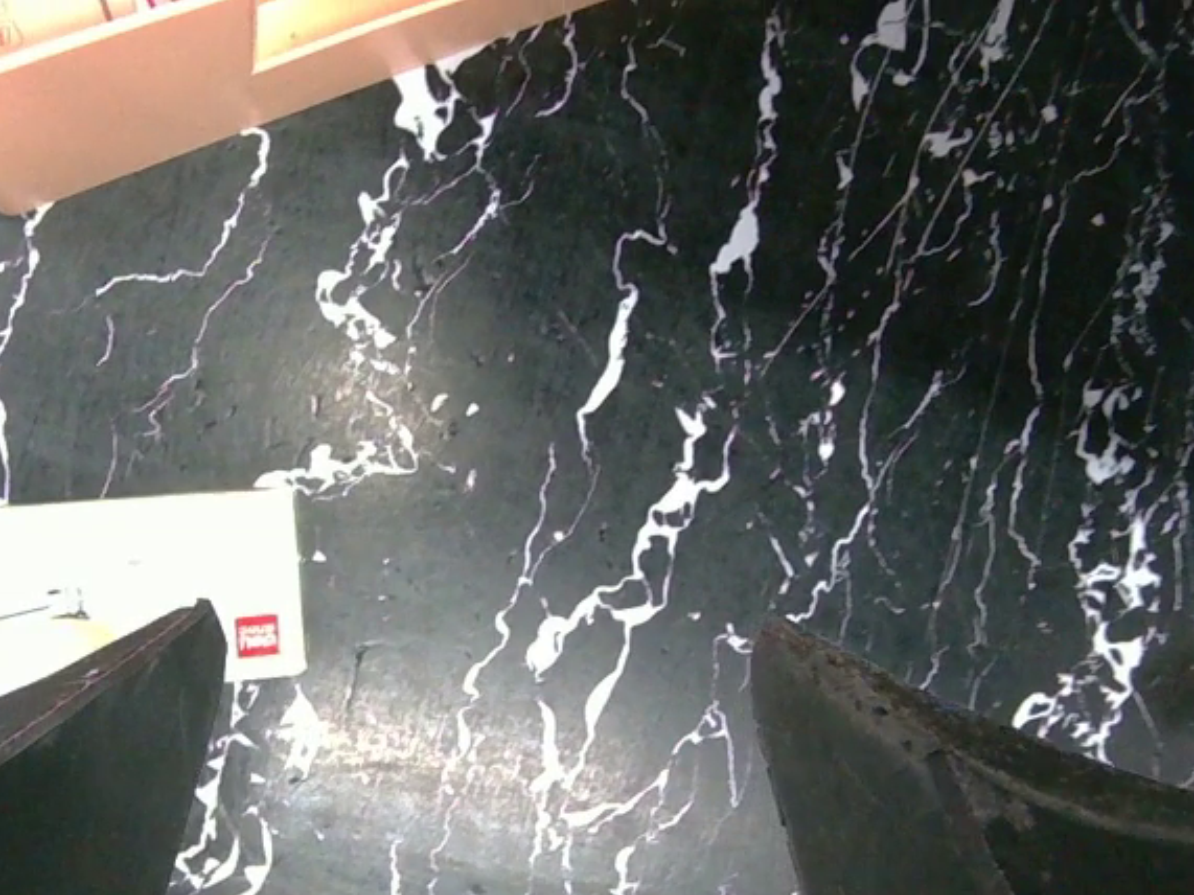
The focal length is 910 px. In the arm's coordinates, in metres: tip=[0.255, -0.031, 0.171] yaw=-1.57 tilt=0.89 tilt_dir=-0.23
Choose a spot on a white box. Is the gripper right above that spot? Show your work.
White box: at (86, 594)
Going straight down, the gripper lands at: (358, 551)
Error right in the picture ≈ -0.078 m
Error up in the picture ≈ -0.008 m
Picture right, in the arm's axes = (cos(yaw), sin(yaw)) = (cos(-1.57), sin(-1.57)) = (0.001, -1.000)
Picture up, in the arm's axes = (-sin(yaw), cos(yaw)) = (1.000, 0.001)
Move = error right · picture right + error up · picture up = -0.078 · (0.001, -1.000) + (-0.008) · (1.000, 0.001) = (-0.008, 0.078) m
New position = tip + move = (0.255, -0.031) + (-0.008, 0.078) = (0.247, 0.047) m
Length of the move = √((-0.008)² + 0.078²) = 0.078 m
Lined up (within 0.02 m)? 0.078 ≥ 0.02, so no
